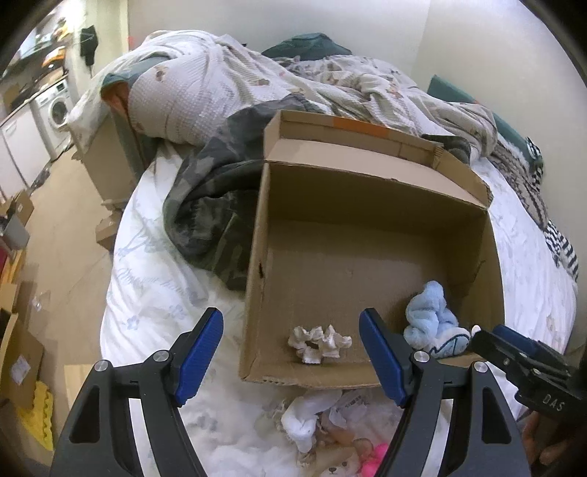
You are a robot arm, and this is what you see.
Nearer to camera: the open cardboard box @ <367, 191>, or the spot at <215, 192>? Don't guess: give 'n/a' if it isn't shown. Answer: The open cardboard box @ <367, 191>.
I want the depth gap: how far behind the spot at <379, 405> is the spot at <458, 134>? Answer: Approximately 39.6cm.
